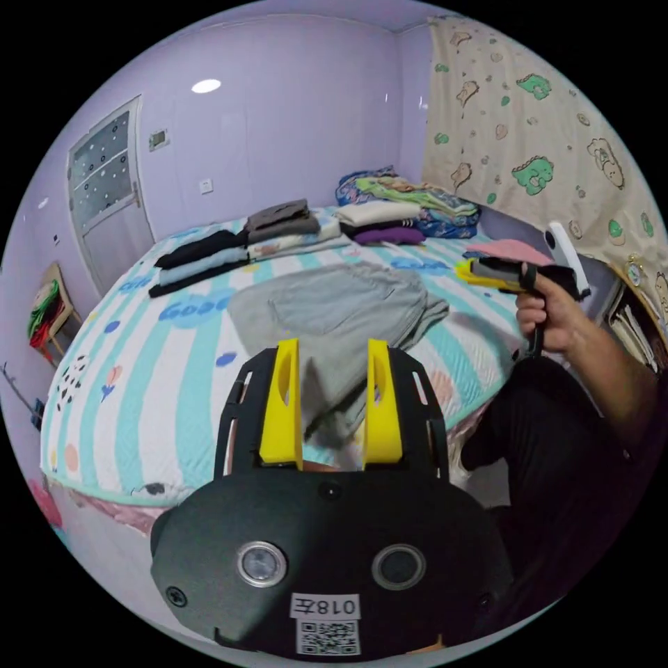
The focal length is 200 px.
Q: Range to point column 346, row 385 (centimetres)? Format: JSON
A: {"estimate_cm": 25.4}
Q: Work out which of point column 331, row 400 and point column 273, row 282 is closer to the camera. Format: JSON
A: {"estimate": "point column 331, row 400"}
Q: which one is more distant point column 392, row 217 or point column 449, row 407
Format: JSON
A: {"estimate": "point column 392, row 217"}
